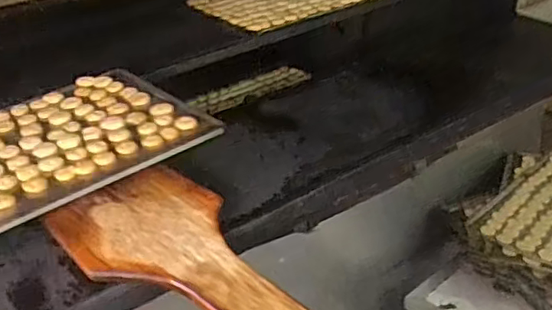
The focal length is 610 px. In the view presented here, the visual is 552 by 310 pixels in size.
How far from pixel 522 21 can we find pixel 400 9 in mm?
311

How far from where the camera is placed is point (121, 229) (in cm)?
73.6

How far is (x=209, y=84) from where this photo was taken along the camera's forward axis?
1949 mm

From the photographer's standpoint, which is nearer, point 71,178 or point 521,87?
point 71,178

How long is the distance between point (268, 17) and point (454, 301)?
78.6 cm

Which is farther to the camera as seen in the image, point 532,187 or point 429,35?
point 429,35

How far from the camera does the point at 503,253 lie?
1301 millimetres

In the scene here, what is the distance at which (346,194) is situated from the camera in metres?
0.93

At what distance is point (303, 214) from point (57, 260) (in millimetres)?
344

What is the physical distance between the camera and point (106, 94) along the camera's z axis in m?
1.04

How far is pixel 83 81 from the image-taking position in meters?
1.09

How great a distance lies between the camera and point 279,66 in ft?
6.30

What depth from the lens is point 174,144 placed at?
896mm

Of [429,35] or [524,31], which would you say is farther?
[429,35]

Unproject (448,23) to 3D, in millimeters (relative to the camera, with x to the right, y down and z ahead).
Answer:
(449, -345, 1629)

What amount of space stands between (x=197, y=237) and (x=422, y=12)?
114.5 centimetres

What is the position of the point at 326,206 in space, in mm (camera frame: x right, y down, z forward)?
(75, 76, 913)

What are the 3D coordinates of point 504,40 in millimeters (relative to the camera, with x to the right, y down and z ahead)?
(566, -284, 1558)

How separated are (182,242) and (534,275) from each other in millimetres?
879

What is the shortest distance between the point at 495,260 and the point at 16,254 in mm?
998

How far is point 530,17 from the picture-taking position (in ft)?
4.92

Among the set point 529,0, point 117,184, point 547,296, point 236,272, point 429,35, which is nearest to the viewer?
point 236,272

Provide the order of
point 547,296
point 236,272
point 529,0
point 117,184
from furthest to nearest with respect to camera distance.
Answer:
point 529,0, point 547,296, point 117,184, point 236,272
